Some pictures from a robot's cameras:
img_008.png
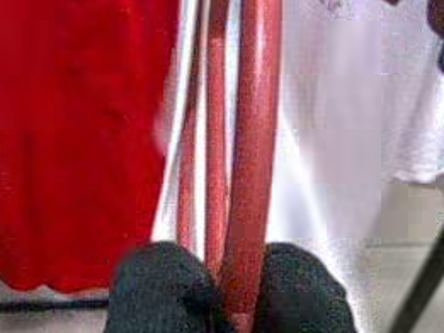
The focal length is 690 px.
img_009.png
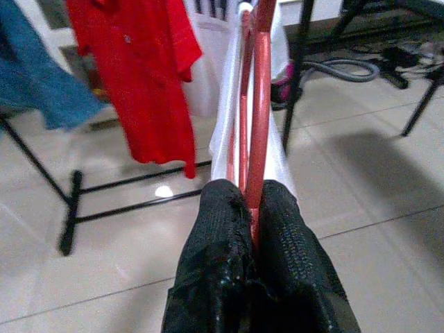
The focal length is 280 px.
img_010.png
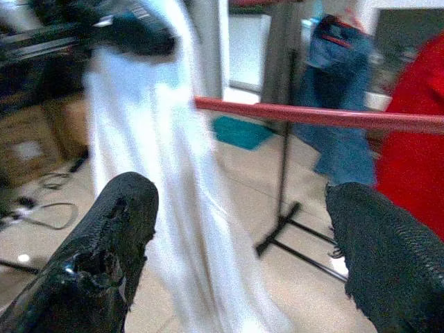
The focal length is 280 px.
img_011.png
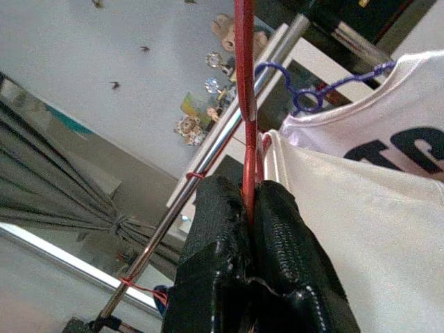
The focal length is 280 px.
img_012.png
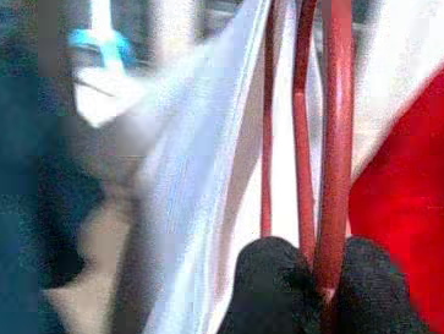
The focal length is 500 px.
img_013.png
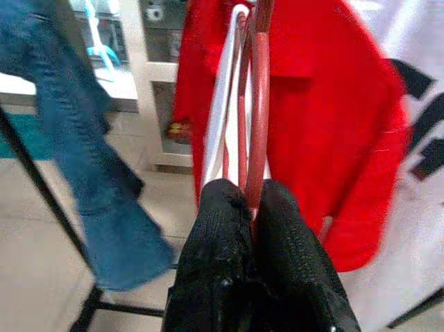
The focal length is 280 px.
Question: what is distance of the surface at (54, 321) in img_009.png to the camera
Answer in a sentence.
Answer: The camera sees the surface at (54, 321) in img_009.png at a depth of 78.8 centimetres.

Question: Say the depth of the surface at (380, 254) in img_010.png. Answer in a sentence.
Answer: The distance from the camera to the surface at (380, 254) in img_010.png is 7.0 centimetres.

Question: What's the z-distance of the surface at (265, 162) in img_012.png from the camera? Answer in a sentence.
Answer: Seen from the camera, the surface at (265, 162) in img_012.png lies at a depth of 16.9 centimetres.

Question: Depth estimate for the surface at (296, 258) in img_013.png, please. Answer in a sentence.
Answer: The camera sees the surface at (296, 258) in img_013.png at a depth of 6.0 centimetres.

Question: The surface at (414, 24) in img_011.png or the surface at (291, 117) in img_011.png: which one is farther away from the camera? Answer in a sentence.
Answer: Looking at the surface at (414, 24) in img_011.png and the surface at (291, 117) in img_011.png, the one further back is the surface at (414, 24) in img_011.png.

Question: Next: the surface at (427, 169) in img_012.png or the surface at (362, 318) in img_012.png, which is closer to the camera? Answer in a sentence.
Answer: Between the surface at (427, 169) in img_012.png and the surface at (362, 318) in img_012.png, the one more in the foreground is the surface at (362, 318) in img_012.png.

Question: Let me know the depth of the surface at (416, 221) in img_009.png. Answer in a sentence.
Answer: Along the camera's viewing axis, the surface at (416, 221) in img_009.png is 90.4 centimetres out.

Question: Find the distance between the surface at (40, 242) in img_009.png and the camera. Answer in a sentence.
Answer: The range from the camera to the surface at (40, 242) in img_009.png is 96.4 centimetres.

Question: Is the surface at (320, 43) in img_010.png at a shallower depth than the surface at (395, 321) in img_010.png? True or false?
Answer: False

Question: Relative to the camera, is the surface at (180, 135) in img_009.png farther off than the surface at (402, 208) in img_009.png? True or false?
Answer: False

